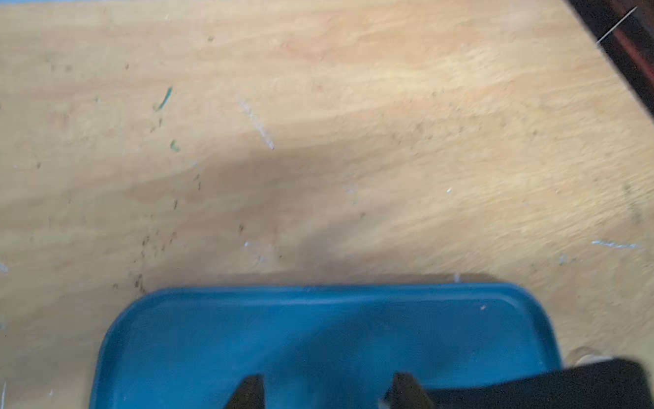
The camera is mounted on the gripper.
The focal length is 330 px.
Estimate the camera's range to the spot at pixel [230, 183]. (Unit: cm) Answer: 24.7 centimeters
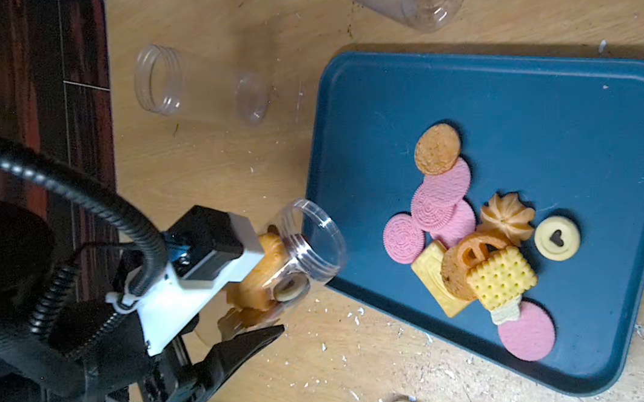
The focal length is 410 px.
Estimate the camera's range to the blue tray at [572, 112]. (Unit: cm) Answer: 27.1 centimeters
